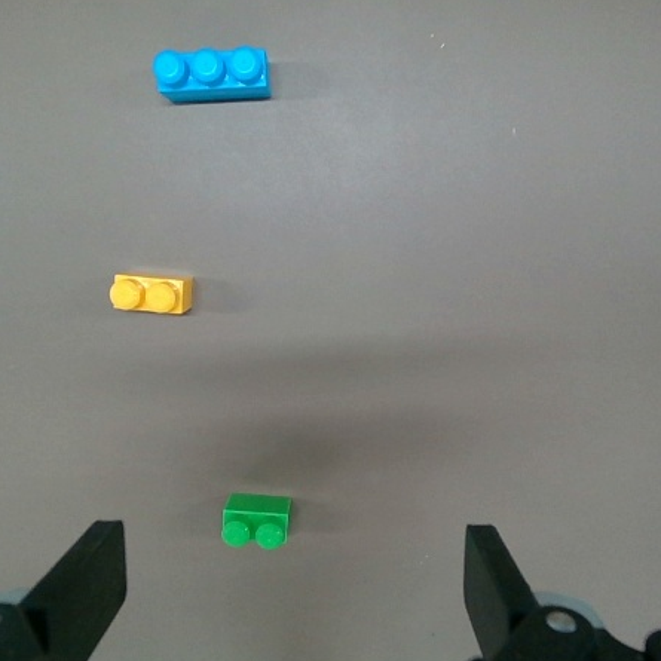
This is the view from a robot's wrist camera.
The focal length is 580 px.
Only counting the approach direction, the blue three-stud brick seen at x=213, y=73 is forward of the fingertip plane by 339mm.
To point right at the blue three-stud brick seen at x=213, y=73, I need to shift 92mm left and 239mm up.
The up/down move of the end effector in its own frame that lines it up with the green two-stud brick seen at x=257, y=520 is 168mm down.
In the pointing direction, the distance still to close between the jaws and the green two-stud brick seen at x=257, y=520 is 381mm.
